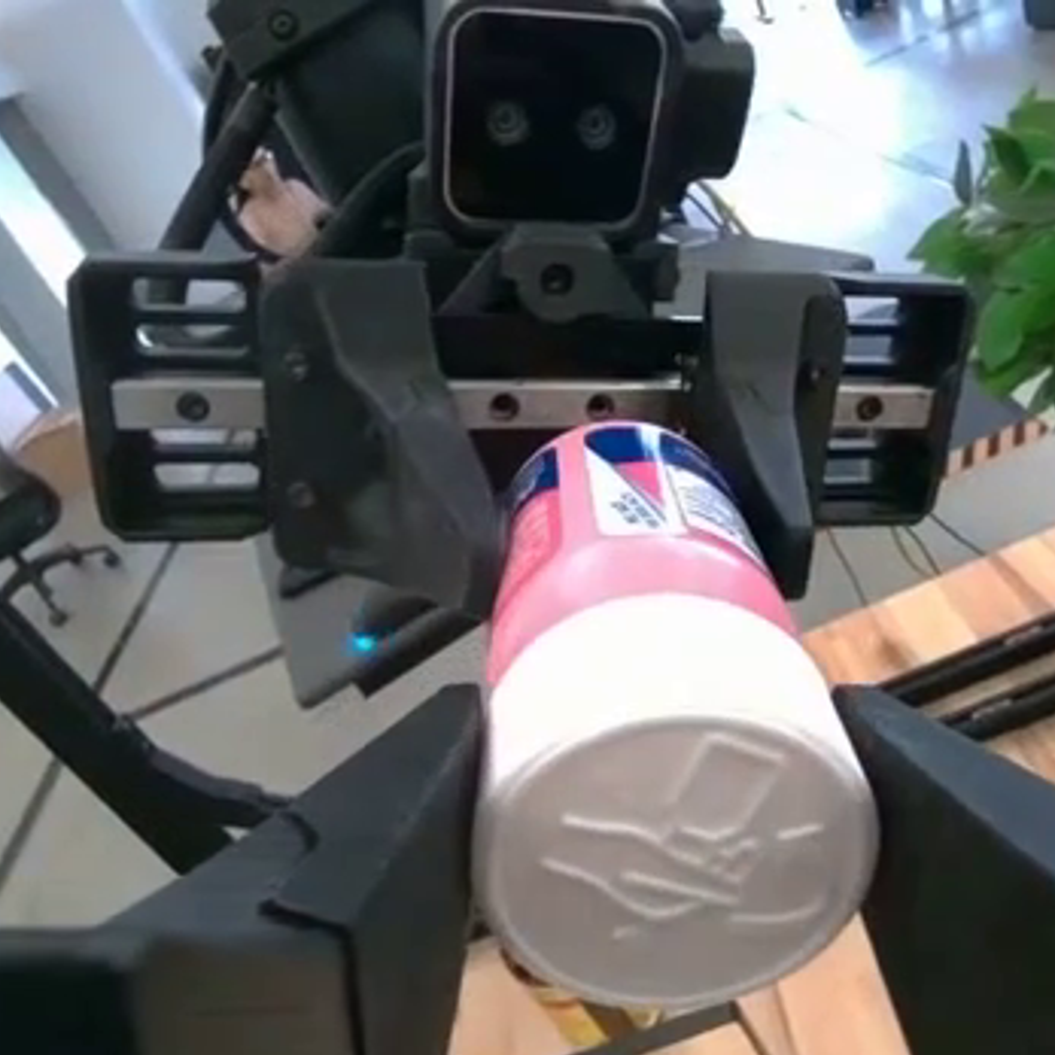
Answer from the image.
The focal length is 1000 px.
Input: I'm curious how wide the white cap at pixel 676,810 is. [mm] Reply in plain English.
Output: In reality, the white cap at pixel 676,810 is 34 millimetres wide.
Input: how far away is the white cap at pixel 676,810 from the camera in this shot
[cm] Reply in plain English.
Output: The range from the camera to the white cap at pixel 676,810 is 8.5 centimetres.
